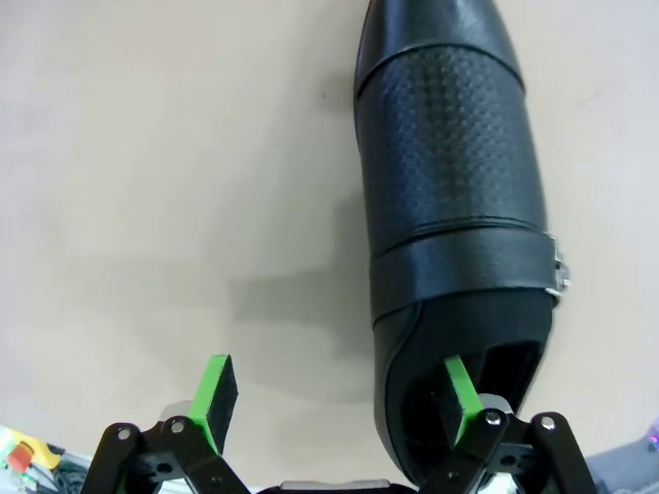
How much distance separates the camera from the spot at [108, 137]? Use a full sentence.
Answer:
The depth of the spot at [108, 137] is 17.9 centimetres.
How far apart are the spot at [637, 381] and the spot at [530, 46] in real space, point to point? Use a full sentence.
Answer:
The spot at [637, 381] and the spot at [530, 46] sit about 31.3 centimetres from each other.
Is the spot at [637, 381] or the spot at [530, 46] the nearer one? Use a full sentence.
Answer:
Between the spot at [637, 381] and the spot at [530, 46], the one more in the foreground is the spot at [530, 46].
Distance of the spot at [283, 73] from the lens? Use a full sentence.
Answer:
Seen from the camera, the spot at [283, 73] lies at a depth of 17.3 centimetres.
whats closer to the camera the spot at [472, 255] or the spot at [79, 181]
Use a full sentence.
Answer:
Between the spot at [472, 255] and the spot at [79, 181], the one more in the foreground is the spot at [472, 255].
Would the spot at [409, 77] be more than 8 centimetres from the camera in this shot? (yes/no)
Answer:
yes
